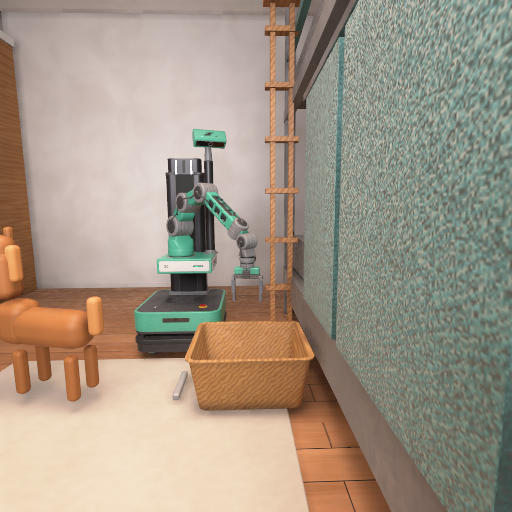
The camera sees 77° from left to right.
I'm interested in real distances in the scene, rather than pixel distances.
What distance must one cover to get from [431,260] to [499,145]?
0.177 m

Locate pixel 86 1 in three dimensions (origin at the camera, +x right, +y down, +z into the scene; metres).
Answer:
(-1.481, -2.224, 2.790)

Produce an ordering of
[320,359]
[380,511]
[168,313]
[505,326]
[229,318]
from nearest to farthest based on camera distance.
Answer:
[505,326], [380,511], [320,359], [168,313], [229,318]

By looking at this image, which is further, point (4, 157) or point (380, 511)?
point (4, 157)

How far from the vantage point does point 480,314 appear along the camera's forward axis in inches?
14.55

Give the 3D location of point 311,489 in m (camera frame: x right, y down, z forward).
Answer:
(0.155, 0.652, 0.892)

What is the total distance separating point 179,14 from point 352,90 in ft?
9.843

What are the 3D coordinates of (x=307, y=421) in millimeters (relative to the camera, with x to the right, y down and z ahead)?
(190, 612, 1181)

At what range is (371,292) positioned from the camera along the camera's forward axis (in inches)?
27.21

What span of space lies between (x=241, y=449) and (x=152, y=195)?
2677 millimetres

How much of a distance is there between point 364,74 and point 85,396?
4.927 ft

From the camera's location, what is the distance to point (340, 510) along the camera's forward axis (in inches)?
32.62

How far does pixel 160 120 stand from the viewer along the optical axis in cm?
309.5

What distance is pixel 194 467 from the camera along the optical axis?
952mm

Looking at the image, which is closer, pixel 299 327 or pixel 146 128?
pixel 299 327

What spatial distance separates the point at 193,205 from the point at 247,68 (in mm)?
2072

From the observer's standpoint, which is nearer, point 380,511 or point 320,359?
point 380,511

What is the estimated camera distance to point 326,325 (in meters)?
1.085

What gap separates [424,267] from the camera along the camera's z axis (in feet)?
1.590

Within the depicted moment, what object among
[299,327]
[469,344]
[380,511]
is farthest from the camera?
[299,327]

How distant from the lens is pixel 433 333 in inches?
18.23

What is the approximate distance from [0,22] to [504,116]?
13.663 feet

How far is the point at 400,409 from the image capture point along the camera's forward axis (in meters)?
0.566
